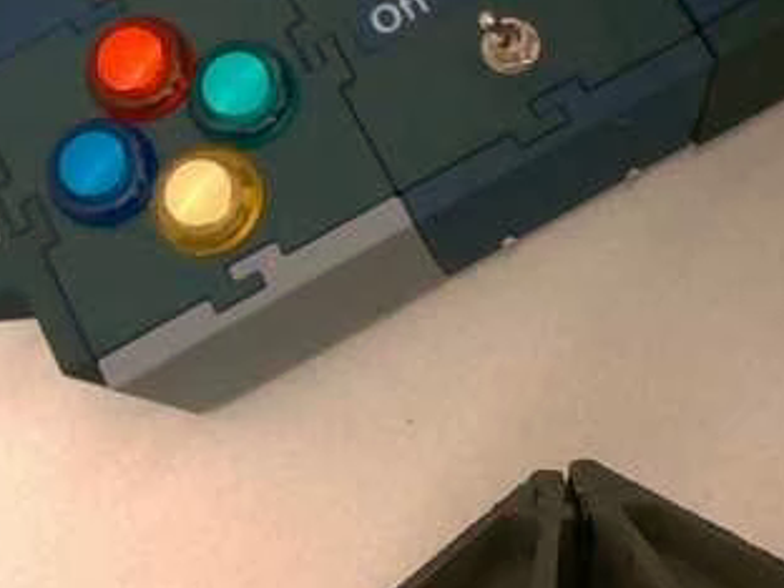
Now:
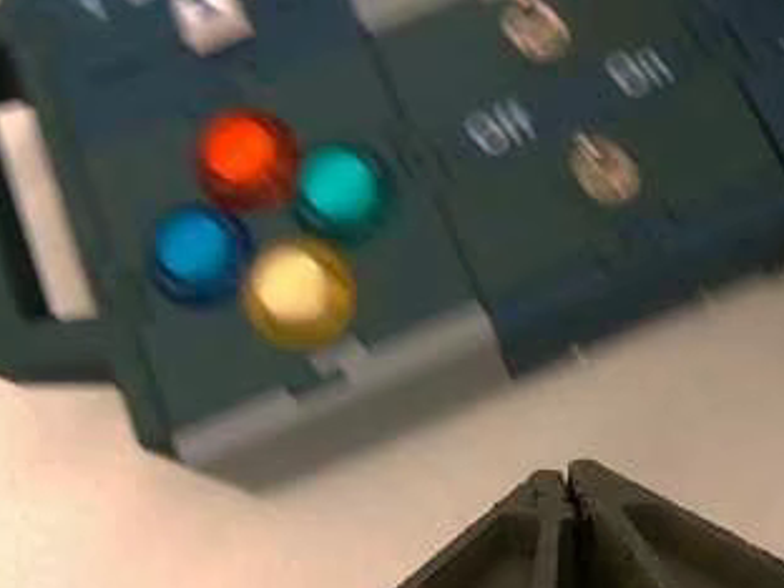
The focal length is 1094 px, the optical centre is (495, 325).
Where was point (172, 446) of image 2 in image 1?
[98, 371]
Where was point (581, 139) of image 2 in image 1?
[485, 16]
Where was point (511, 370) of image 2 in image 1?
[439, 261]
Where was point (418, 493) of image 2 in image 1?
[361, 394]
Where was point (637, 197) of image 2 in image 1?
[542, 67]
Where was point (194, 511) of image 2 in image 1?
[137, 436]
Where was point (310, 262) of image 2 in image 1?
[217, 168]
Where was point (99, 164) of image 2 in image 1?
out of view
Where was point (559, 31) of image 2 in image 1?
out of view
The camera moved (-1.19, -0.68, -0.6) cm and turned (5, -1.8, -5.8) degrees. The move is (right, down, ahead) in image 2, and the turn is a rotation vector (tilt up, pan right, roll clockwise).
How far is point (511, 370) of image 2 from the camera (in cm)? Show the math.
In image 1: (439, 261)
Lens distortion: small
Corrected for the turn = (439, 261) rotated by (-5, 1.8, 5.8) degrees = (475, 353)
Disparity in x = 475 - 511 = -36 px
Pixels from centre = 475 - 495 = -20 px
Depth = (focal length × move right - pixels from centre × move ahead) / disparity = (1094 × (-1.19) - (-20) × (-0.6)) / (-36) = (-1301.86 - 12) / (-36) = -1313.86 / (-36) = 36.5 cm
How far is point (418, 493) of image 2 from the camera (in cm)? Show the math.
In image 1: (361, 394)
Lens distortion: small
Corrected for the turn = (361, 394) rotated by (-5, 1.8, 5.8) degrees = (384, 478)
Disparity in x = 384 - 418 = -34 px
Pixels from centre = 384 - 495 = -111 px
Depth = (focal length × move right - pixels from centre × move ahead) / disparity = (1094 × (-1.19) - (-111) × (-0.6)) / (-34) = (-1301.86 - 66.6) / (-34) = -1368.46 / (-34) = 40.2 cm
